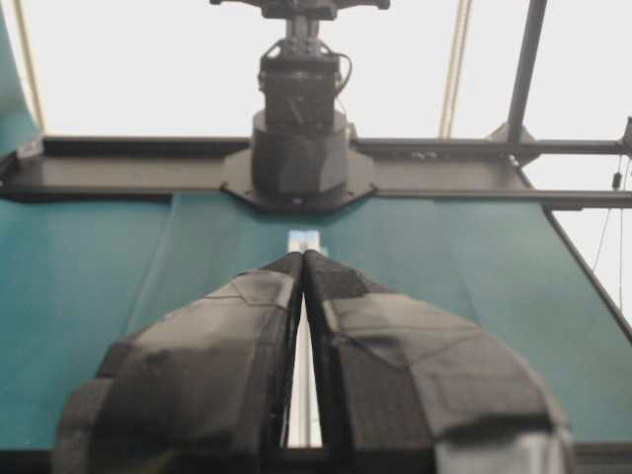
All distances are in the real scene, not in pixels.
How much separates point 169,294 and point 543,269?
0.40 metres

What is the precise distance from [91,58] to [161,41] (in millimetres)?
164

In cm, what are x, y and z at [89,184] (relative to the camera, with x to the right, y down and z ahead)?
(-26.9, -6.1, 78.5)

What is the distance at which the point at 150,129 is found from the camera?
1482mm

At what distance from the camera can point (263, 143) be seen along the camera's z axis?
755mm

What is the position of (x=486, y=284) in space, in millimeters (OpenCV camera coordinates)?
(189, 54, 653)

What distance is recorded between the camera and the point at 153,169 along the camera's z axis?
2.706ft

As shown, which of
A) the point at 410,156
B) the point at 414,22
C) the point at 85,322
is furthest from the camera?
the point at 414,22

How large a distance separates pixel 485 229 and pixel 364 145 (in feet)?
0.84

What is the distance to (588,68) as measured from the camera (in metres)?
1.34

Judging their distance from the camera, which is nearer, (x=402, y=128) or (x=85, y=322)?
(x=85, y=322)

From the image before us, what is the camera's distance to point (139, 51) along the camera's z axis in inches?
54.92

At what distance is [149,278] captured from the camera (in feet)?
2.02

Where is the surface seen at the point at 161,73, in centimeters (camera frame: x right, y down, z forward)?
(-32.3, -36.1, 141.8)

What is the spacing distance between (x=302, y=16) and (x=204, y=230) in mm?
267

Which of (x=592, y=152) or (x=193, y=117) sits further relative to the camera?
(x=193, y=117)

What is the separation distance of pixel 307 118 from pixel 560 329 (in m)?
0.37

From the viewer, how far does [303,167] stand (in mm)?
751

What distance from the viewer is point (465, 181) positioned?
0.86 metres

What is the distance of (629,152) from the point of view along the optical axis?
1005 mm

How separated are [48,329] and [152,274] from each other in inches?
4.37

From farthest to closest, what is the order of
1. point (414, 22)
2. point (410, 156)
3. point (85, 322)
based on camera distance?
point (414, 22), point (410, 156), point (85, 322)
